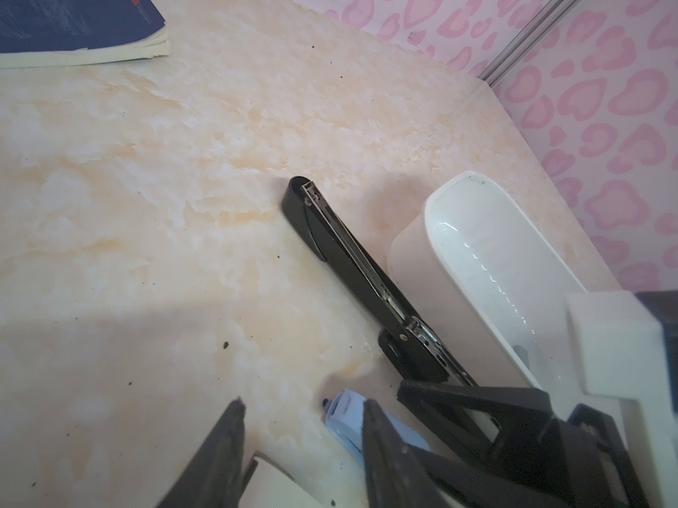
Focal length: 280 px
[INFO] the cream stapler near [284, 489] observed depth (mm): 131
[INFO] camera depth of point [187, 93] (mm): 239
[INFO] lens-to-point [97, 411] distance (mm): 126
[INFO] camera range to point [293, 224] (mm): 237
